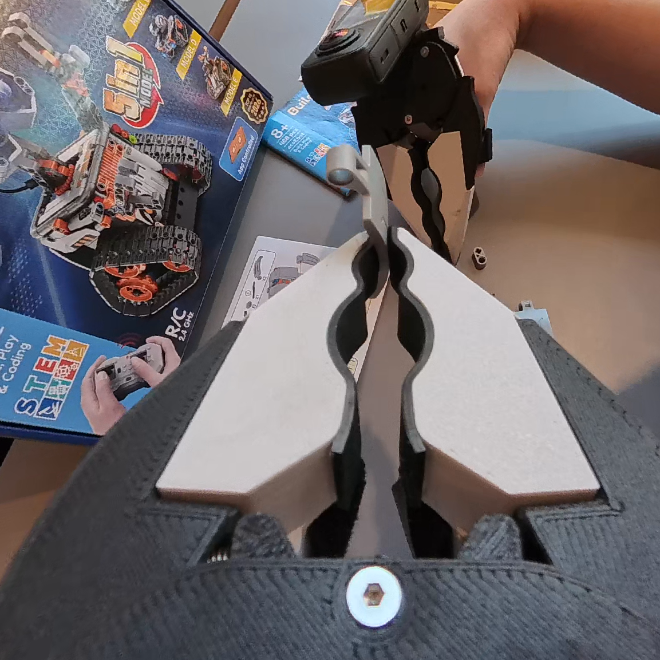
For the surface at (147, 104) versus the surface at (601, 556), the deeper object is the surface at (147, 104).
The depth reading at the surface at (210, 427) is 7.9 cm.
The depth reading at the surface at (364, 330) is 11.0 cm.
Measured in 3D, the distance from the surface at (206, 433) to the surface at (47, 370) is 27.3 cm.
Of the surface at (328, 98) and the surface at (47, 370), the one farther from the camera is the surface at (47, 370).
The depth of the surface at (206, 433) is 7.8 cm.
